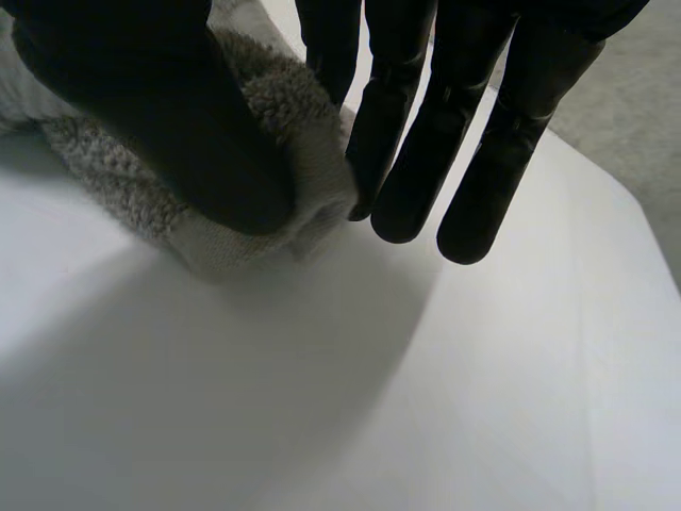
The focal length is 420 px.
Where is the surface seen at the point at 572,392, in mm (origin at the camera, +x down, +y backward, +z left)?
(70, -207, -118)

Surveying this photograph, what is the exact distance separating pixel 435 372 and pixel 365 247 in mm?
60

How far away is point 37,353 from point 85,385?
0.047ft

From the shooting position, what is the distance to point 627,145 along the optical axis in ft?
1.80

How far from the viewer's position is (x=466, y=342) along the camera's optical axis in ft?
0.62

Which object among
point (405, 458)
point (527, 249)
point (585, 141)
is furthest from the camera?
point (585, 141)

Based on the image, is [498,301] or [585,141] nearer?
[498,301]

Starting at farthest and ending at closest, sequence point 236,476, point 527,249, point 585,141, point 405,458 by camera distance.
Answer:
point 585,141 > point 527,249 > point 405,458 > point 236,476

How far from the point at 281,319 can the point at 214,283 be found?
0.084 feet

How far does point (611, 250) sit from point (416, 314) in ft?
0.88

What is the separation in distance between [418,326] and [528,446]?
6.7 centimetres

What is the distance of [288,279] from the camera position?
15.6 cm

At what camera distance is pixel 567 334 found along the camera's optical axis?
233 millimetres

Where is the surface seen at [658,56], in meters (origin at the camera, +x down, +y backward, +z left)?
(-0.231, -0.492, -0.381)

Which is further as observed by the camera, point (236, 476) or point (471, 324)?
point (471, 324)

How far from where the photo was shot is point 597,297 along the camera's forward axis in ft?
0.92

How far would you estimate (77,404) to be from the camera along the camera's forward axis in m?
0.10

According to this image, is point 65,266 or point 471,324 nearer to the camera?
point 65,266

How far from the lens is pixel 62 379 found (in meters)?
0.10

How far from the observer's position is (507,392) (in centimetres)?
18.4

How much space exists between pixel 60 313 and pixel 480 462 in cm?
14.9

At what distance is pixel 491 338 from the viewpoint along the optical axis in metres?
0.20

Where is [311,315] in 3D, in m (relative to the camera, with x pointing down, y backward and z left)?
(0.023, -0.152, 0.009)
